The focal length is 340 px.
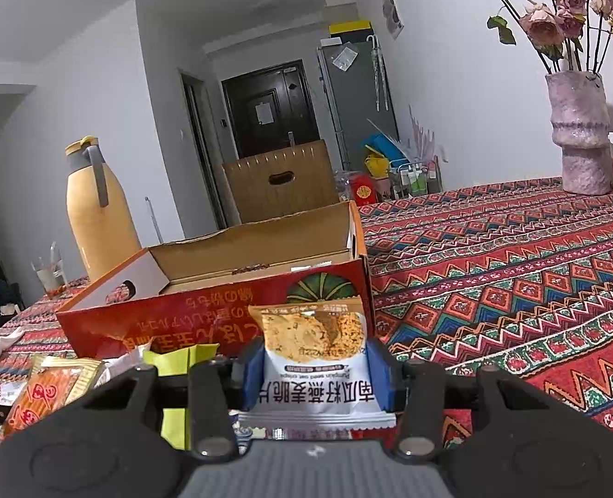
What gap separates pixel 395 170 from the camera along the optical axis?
2123 millimetres

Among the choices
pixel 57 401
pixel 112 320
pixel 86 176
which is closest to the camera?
pixel 57 401

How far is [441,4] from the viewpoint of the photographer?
1.152 metres

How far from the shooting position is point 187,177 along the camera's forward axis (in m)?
3.087

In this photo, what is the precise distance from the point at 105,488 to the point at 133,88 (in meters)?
3.164

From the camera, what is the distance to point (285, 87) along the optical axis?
4481 mm

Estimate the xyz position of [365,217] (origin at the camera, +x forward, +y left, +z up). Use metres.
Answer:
(0.645, -0.111, 0.061)

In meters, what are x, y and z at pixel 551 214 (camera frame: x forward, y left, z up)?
(0.429, -0.376, 0.058)

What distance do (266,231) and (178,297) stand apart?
0.226 m

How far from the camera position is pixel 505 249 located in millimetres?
355

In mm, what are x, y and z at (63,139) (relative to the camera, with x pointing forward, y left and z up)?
(2584, 2340, 1080)

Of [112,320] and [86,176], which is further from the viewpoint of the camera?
[86,176]

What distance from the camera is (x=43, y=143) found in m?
2.591

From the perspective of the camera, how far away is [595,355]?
16.2 cm

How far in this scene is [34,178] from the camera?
8.866 ft

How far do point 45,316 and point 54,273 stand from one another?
153 millimetres

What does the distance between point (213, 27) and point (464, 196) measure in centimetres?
429.7

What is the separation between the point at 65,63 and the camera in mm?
2351

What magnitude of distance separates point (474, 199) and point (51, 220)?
12.188ft

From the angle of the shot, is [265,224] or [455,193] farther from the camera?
[455,193]

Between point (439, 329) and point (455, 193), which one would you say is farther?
point (455, 193)

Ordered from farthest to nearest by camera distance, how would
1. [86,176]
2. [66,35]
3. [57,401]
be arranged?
[66,35], [86,176], [57,401]

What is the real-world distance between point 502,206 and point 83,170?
2.627 feet
